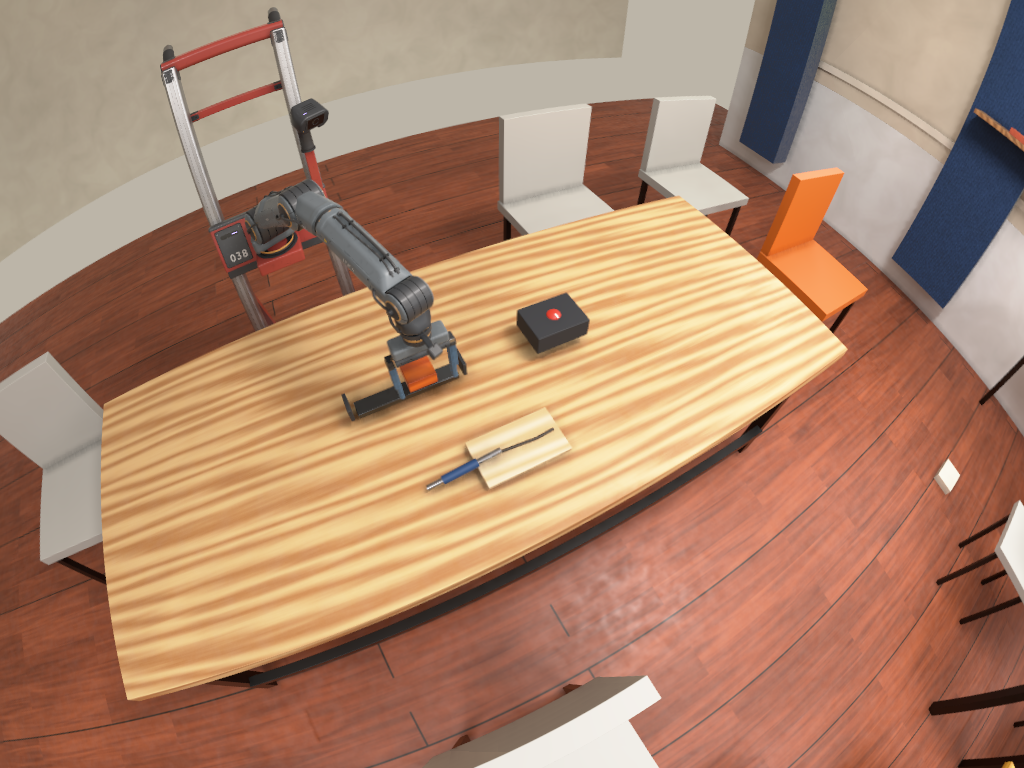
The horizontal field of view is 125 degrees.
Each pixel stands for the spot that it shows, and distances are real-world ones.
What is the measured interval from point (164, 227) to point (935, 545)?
568.2 cm

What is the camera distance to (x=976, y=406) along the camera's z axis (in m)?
2.09

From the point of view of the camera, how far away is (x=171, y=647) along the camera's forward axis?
76.7cm

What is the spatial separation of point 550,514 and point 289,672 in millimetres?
1042

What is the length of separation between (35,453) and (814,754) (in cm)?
328.7

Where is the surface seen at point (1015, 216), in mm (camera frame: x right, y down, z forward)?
(3240, -1078, 1606)

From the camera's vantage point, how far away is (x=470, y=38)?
4553mm

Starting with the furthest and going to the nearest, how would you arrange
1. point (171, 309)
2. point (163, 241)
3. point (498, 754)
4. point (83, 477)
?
point (163, 241) > point (171, 309) > point (83, 477) > point (498, 754)

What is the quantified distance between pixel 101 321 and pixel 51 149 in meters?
2.92

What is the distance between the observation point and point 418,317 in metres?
0.92

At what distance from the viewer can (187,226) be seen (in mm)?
2999

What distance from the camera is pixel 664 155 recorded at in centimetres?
235.2

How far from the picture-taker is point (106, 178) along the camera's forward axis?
348.5cm

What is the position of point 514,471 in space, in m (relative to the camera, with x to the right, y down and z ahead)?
(0.006, 0.199, 1.056)

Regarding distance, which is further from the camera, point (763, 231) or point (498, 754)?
point (763, 231)

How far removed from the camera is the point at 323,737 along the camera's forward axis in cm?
123.6

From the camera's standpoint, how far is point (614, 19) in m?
5.02

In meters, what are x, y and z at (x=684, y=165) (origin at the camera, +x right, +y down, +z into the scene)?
(1.039, -1.316, 2.485)

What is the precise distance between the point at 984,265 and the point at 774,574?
2.71 m

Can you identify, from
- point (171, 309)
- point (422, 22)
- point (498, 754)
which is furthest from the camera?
point (422, 22)

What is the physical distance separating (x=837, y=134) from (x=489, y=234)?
9.399 feet

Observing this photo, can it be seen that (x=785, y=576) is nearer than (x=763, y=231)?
Yes

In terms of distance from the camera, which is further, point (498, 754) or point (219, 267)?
point (219, 267)
